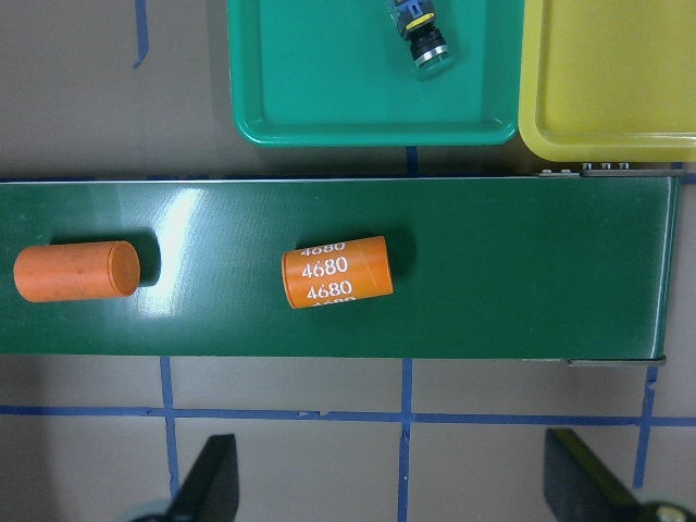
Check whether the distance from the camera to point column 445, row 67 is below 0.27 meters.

No

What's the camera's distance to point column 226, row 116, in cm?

46.6 centimeters

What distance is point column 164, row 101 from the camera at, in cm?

46.6 centimeters

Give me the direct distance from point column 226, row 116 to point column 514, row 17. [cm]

26.6 centimeters

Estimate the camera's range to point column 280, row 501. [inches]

21.3 inches

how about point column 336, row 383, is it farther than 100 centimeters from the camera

No

